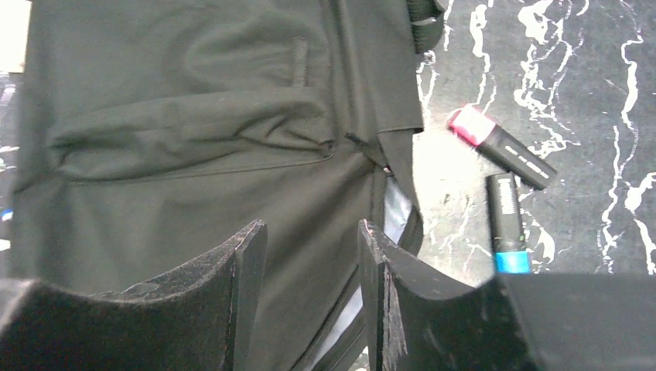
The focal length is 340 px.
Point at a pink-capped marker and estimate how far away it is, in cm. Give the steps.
Pixel: (500, 146)
Endpoints: (453, 113), (551, 181)
Apparent size = √((551 − 453)² + (181 − 113)²) = 119 px
True size ≈ 10.9 cm
Depth = focal length × true size ÷ apparent size = 340 × 10.9 ÷ 119 = 31.1 cm
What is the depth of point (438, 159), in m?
0.331
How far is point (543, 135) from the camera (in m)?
0.321
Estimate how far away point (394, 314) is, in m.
0.069
